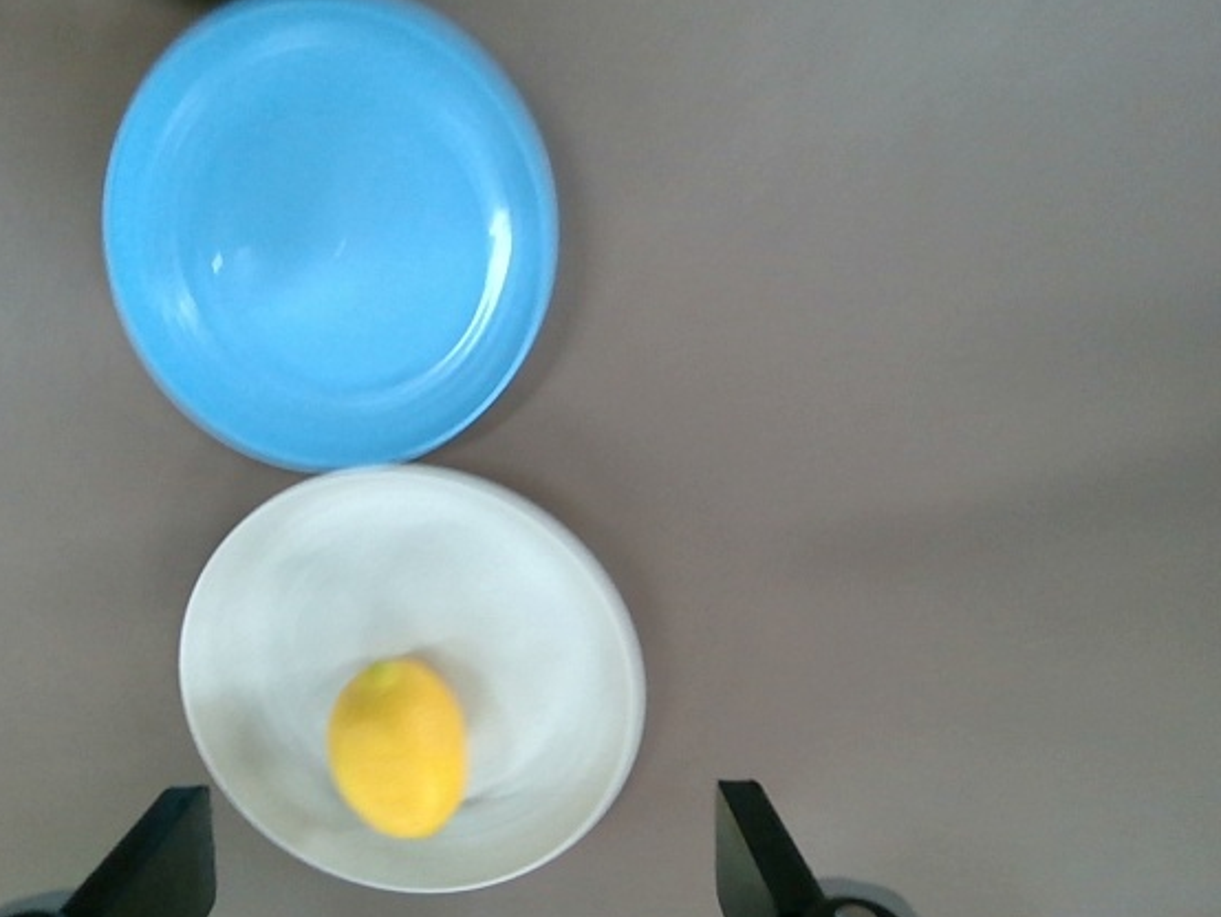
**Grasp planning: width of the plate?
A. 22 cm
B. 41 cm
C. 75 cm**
A

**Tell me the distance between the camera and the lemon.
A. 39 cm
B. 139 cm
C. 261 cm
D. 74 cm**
A

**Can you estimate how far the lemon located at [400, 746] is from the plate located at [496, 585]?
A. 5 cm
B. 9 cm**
B

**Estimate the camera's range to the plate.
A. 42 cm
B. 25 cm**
A

